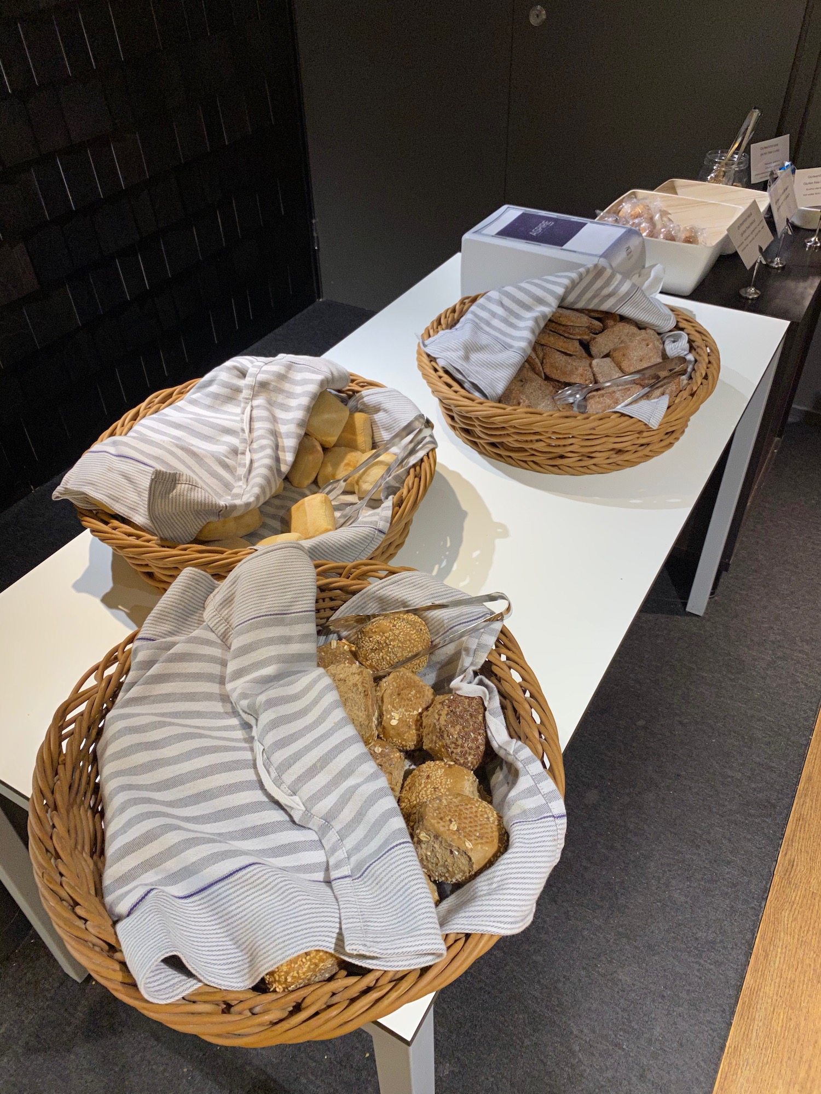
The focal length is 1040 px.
the large wicker basket at pixel (x=85, y=854) physical width	0.420 m
d(the oat topped bread roll at pixel (x=456, y=837), the striped cloth napkin at pixel (x=282, y=793))	0.154 m
nearer the camera, the white box at pixel (x=541, y=247) or the striped cloth napkin at pixel (x=282, y=793)	the striped cloth napkin
the striped cloth napkin at pixel (x=282, y=793) real width	0.420 m
the oat topped bread roll at pixel (x=456, y=837) width (real)	0.075 m
closer: the oat topped bread roll at pixel (x=456, y=837) or the metal tongs at pixel (x=440, y=643)	the oat topped bread roll
